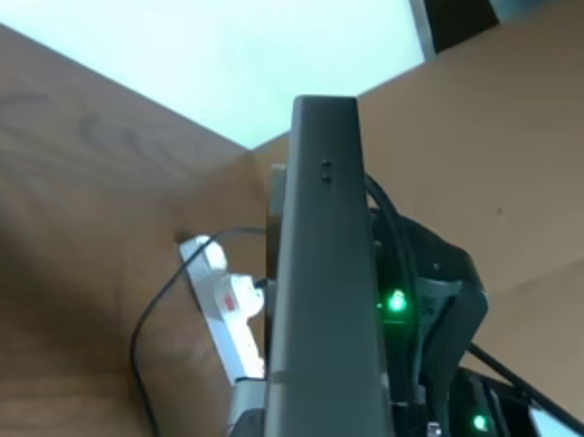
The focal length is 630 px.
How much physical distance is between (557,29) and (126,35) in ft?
2.219

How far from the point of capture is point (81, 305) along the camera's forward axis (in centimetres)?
51.5

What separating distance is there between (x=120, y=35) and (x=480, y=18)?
2.132 feet

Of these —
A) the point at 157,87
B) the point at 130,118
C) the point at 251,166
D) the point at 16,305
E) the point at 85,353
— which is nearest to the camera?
the point at 16,305

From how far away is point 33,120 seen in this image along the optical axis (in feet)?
1.858

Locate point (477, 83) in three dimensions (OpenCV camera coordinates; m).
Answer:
(0.304, -0.221, 1.012)

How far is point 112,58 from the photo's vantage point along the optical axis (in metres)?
0.716

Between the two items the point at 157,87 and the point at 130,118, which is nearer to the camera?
the point at 130,118

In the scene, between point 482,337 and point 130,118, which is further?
point 482,337

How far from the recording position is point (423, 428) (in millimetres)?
271

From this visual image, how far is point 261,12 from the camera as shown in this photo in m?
0.736

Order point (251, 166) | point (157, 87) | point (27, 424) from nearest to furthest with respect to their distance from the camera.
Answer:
point (27, 424) → point (157, 87) → point (251, 166)

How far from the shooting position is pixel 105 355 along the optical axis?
51.3cm

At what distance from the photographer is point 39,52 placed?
624 mm

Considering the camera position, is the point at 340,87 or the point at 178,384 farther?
the point at 340,87

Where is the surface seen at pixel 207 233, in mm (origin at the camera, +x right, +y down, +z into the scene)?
(-108, 20, 820)

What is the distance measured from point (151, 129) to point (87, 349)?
369 mm

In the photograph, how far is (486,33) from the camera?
1.018 metres

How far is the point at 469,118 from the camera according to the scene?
100.8cm

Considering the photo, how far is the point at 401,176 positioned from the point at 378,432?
98.2 centimetres

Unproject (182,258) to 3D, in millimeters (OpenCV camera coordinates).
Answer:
(-123, 46, 720)

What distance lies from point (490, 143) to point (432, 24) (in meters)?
0.241

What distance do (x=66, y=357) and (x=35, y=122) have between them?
22.0cm
